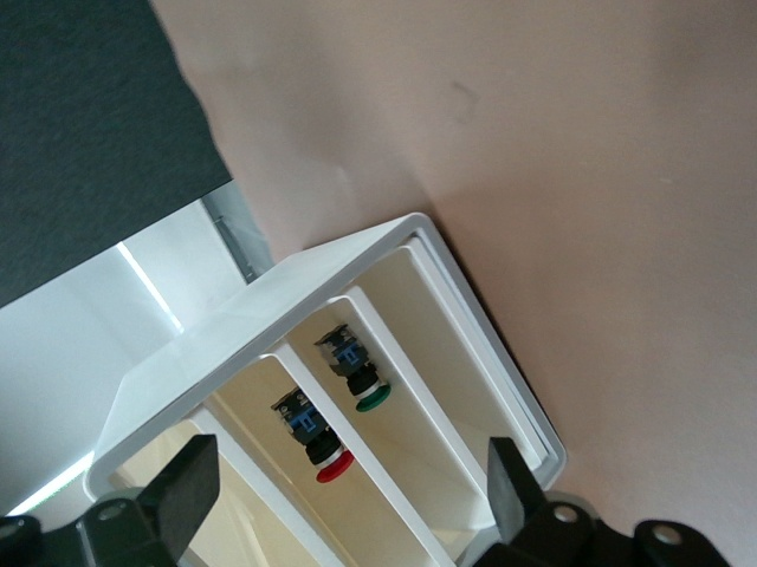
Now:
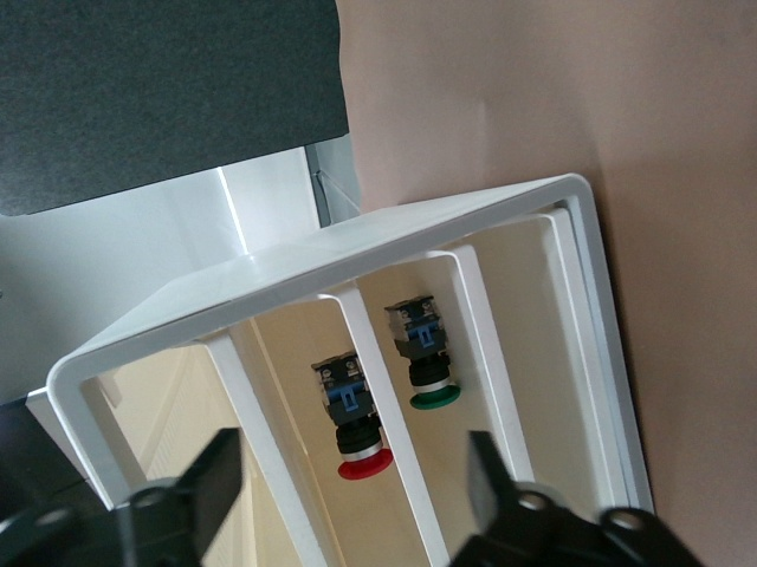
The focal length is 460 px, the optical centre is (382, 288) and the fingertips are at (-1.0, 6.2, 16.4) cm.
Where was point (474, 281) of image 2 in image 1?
[368, 310]
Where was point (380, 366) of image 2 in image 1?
[321, 393]
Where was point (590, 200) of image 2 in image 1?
[432, 227]
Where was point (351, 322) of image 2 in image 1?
[289, 368]
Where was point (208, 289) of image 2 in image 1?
[173, 376]
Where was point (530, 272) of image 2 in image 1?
[410, 285]
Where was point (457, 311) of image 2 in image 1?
[366, 331]
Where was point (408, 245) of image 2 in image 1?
[314, 300]
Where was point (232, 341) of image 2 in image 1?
[208, 410]
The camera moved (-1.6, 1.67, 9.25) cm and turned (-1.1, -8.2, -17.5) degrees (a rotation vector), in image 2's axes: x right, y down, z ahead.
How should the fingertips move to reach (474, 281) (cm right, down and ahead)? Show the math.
Match in image 1: (368, 310)
Lens distortion: small
Without the rotation = (368, 310) rotated by (1.1, 8.2, 17.5) degrees = (428, 306)
Disparity in x = 428 - 474 = -46 px
Pixels from centre = 428 - 382 = 46 px
Depth = (focal length * move right - pixels from centre * move ahead) / disparity = (460 * (-1.6) - 46 * 9.25) / (-46) = (-736 - 425.5) / (-46) = -1161.5 / (-46) = 25.2 cm
Right of the camera = (x - centre x) * depth / focal length = (474 - 382) * 25.2 / 460 = 5.0 cm
Down from the camera = (y - centre y) * depth / focal length = (281 - 288) * 25.2 / 460 = -0.4 cm
From the fingertips = (right, down, depth) - fingertips = (5.0, -0.4, 25.2) - (-1.0, 6.2, 16.4) = (6.0, -6.6, 8.8) cm
Would the fingertips close on that exact spot? no
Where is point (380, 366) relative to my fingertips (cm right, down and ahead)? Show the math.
Match in image 1: (321, 393)
Lens distortion: small
Without the rotation = (321, 393) rotated by (1.1, 8.2, 17.5) degrees = (359, 370)
Disparity in x = 359 - 380 = -21 px
Pixels from centre = 359 - 382 = -23 px
Depth = (focal length * move right - pixels from centre * move ahead) / disparity = (460 * (-1.6) - (-23) * 9.25) / (-21) = (-736 - (-212.75)) / (-21) = -523.25 / (-21) = 24.9 cm
Right of the camera = (x - centre x) * depth / focal length = (380 - 382) * 24.9 / 460 = -0.1 cm
Down from the camera = (y - centre y) * depth / focal length = (366 - 288) * 24.9 / 460 = 4.2 cm
From the fingertips = (right, down, depth) - fingertips = (-0.1, 4.2, 24.9) - (-1.0, 6.2, 16.4) = (0.9, -2.0, 8.5) cm
Would the fingertips close on that exact spot? no
